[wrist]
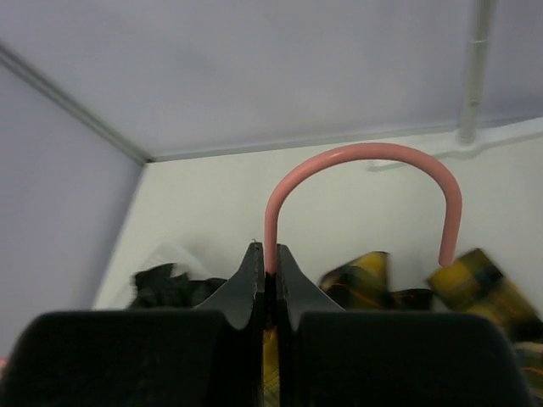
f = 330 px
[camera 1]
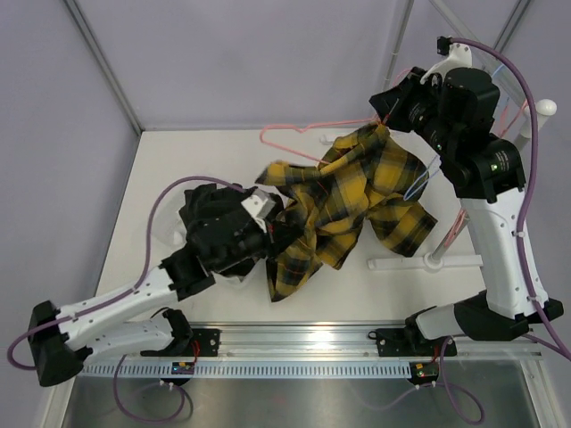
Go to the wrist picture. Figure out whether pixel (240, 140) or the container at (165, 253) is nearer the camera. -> the container at (165, 253)
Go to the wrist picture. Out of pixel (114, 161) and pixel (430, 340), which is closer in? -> pixel (430, 340)
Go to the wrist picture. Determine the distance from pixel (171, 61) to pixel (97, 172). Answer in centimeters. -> 42.5 cm
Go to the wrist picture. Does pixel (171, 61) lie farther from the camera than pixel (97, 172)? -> no
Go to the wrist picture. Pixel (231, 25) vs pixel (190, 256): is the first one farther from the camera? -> no
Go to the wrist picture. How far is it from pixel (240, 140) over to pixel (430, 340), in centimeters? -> 86.0 cm
